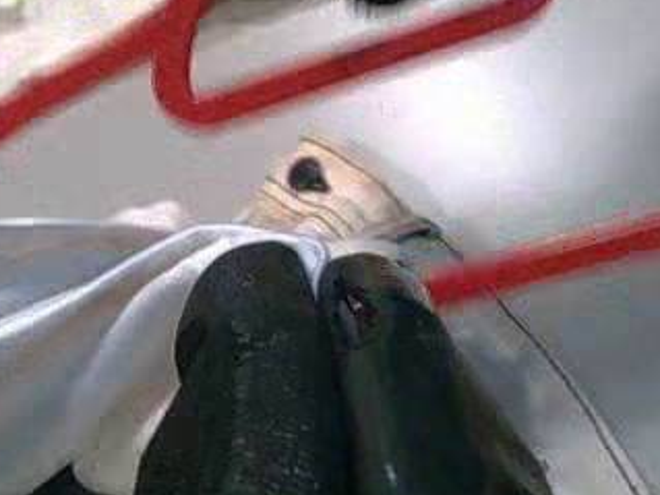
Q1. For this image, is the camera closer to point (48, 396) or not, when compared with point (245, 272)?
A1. no

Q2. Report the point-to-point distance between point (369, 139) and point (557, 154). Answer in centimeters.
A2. 8.7 cm

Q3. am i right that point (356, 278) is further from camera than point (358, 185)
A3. no

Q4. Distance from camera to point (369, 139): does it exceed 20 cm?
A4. yes

